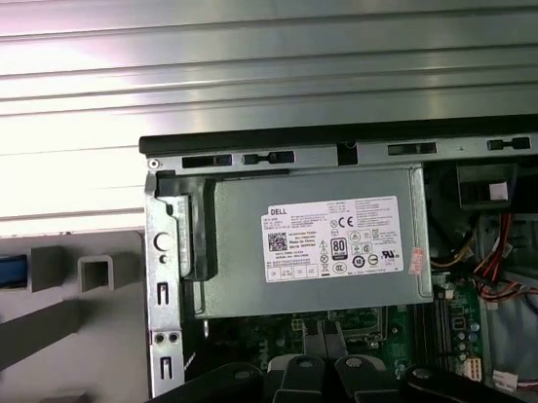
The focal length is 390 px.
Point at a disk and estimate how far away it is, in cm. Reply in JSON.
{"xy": [6, 271], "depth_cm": 30.4}
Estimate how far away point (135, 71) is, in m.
0.381
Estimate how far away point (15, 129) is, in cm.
37.5
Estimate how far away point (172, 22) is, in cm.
38.5
